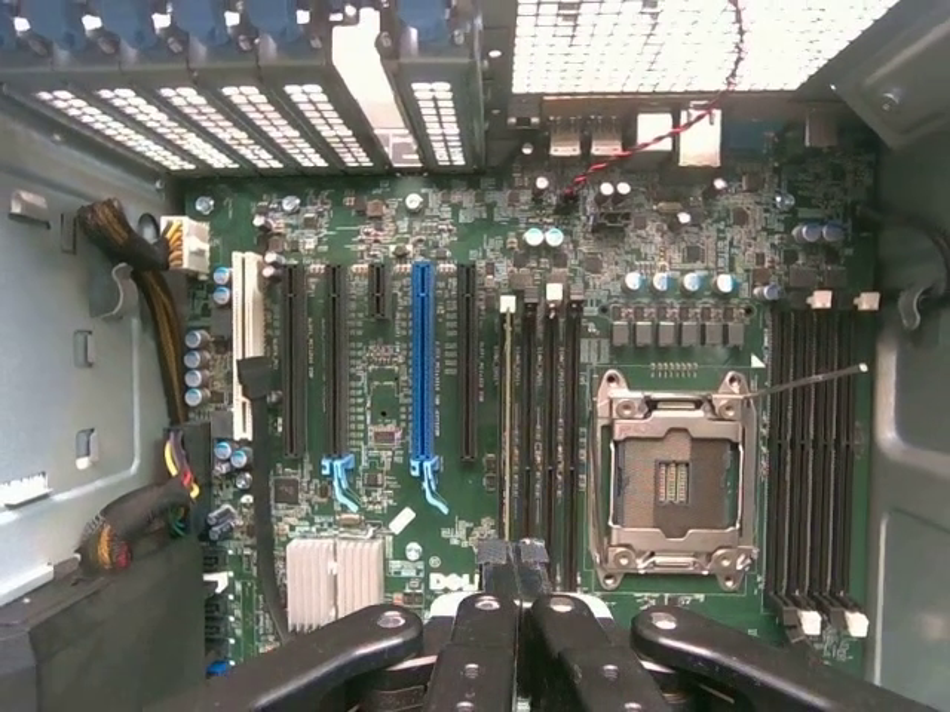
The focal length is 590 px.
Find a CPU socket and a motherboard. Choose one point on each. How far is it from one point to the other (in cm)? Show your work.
CPU socket: pixel (677, 515), depth ≈ 27.1 cm
Motherboard: pixel (529, 352), depth ≈ 26.8 cm
Gap in the image plane ≈ 10.3 cm
Depth gap = 27.1 - 26.8 = 0.3 cm
Straight-line distance = sqrt(gap in the image plane^2 + depth gap^2) = sqrt(10.3^2 + 0.3^2) = 10.3 cm
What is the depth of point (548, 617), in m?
0.104
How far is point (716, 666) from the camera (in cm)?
8.9
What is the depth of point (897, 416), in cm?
26.0
